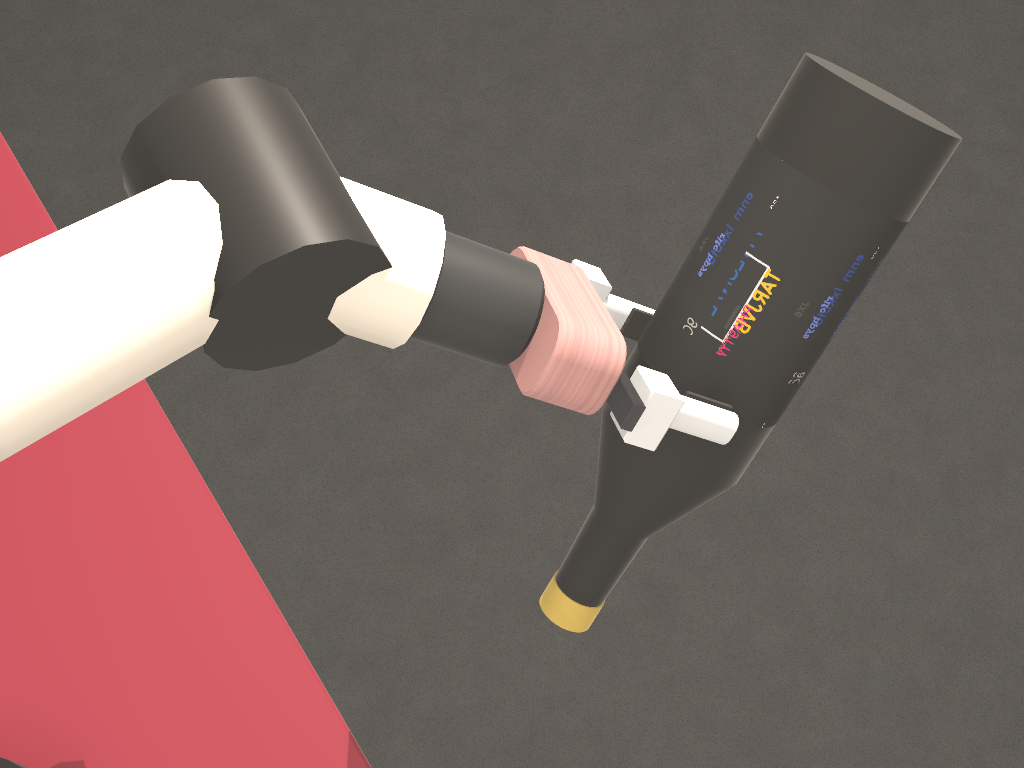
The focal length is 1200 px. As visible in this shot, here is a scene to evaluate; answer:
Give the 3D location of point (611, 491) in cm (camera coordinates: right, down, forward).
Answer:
(4.8, 5.2, 57.9)

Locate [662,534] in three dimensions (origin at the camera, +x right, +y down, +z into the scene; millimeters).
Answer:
(214, 214, 1704)

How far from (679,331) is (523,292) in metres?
0.079

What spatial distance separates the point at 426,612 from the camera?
165.3 cm

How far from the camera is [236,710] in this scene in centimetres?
68.1

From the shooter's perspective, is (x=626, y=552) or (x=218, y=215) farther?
(x=626, y=552)

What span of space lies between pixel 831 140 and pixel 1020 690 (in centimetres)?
135.4

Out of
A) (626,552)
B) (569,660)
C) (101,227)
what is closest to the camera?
(101,227)

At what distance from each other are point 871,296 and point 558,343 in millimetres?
1494

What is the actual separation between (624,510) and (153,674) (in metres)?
0.303

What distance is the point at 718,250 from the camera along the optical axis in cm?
52.4

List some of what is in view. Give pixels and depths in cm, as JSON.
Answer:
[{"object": "bottle", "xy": [757, 305], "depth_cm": 51.5}]

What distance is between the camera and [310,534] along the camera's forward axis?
170.1cm

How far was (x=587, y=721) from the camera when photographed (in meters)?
1.591

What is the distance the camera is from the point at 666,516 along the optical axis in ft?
1.890

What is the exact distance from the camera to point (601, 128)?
6.603 ft

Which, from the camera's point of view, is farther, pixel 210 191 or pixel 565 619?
pixel 565 619

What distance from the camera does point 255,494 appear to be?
1726mm
